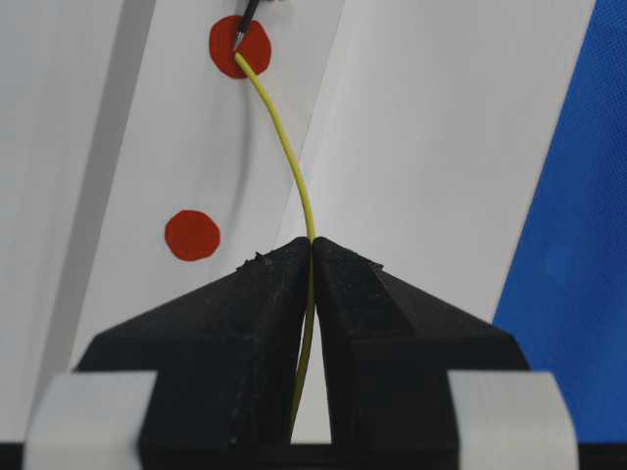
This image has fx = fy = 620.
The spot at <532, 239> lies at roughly 23 centimeters from the camera.
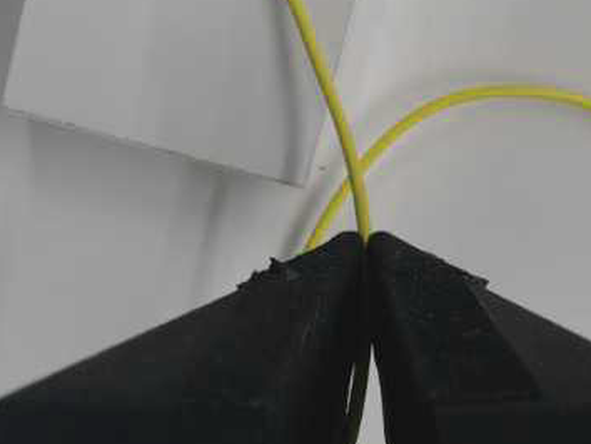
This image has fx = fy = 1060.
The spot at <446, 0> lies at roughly 20 centimeters from the camera.
